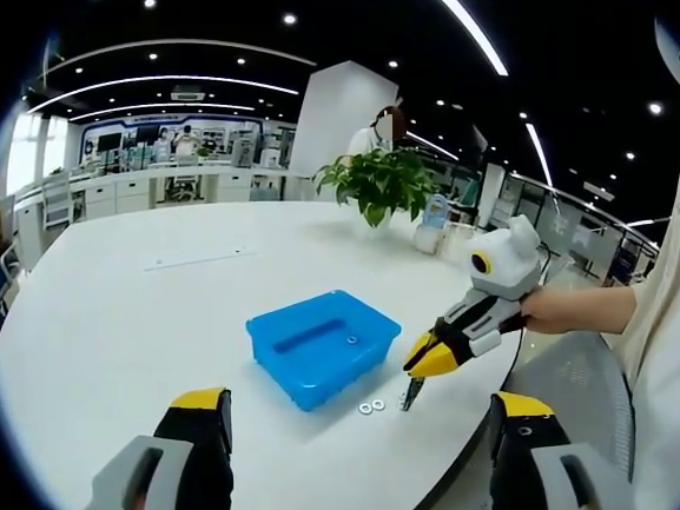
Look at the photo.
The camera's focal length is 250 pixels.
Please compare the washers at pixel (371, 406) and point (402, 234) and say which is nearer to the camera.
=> washers at pixel (371, 406)
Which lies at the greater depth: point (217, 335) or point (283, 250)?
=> point (283, 250)
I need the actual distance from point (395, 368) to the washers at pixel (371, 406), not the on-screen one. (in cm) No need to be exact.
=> 8
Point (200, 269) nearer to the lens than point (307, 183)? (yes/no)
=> Yes.
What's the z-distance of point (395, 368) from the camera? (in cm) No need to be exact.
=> 31
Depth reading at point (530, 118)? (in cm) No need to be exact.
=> 245
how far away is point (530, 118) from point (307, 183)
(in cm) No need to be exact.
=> 345
